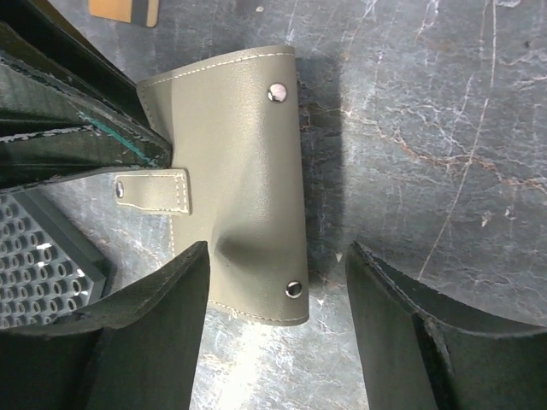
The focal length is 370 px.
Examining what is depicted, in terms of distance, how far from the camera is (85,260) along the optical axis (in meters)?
0.235

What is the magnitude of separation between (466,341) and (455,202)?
3.45 inches

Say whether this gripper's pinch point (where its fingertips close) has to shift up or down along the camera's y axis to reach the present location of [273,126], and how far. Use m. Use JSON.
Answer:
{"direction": "up", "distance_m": 0.045}

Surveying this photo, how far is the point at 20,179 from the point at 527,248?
191 mm

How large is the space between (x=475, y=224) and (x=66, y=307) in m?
0.245

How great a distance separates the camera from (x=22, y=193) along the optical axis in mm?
261

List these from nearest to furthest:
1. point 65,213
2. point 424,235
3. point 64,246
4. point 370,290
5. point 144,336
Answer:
1. point 144,336
2. point 370,290
3. point 424,235
4. point 64,246
5. point 65,213

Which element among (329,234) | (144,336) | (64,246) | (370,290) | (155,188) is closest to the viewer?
(144,336)

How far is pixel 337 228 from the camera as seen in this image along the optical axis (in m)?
0.154

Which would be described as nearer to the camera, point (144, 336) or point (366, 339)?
point (144, 336)

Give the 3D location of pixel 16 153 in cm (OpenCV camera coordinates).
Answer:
(-10.2, -2.1, 14.8)

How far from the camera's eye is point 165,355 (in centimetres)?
9.1

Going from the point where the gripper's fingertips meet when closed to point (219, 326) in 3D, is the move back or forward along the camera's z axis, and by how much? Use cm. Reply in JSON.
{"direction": "forward", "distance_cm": 5.1}

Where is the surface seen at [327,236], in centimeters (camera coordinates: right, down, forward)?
(2.3, 1.3, 15.7)

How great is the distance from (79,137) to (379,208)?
0.122 meters

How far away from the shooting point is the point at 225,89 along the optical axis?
0.445 ft

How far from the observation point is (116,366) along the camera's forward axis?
0.212 feet

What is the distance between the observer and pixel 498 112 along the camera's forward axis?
0.118 meters

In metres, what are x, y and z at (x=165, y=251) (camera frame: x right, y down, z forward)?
(-0.062, 0.027, 0.213)

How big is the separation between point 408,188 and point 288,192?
4.5 centimetres

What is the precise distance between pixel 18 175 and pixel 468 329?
0.166m

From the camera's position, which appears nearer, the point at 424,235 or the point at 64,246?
the point at 424,235

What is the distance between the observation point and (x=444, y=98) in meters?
0.125

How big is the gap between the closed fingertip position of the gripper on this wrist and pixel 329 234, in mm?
24

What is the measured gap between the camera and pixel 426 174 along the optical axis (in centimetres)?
13.2

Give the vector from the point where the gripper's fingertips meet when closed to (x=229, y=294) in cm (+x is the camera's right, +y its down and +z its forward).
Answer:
(-2.1, 2.1, 0.9)
